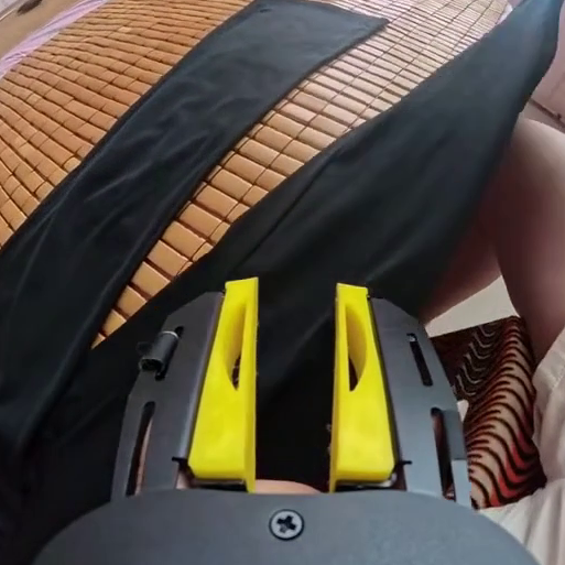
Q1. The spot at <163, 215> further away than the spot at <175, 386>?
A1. yes

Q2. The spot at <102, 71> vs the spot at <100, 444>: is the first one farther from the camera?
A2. yes

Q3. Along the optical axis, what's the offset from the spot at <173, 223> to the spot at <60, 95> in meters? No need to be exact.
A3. about 0.08 m

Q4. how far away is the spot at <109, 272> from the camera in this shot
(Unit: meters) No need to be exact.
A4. about 0.22 m

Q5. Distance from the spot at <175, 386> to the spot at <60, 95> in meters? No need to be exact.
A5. about 0.48 m

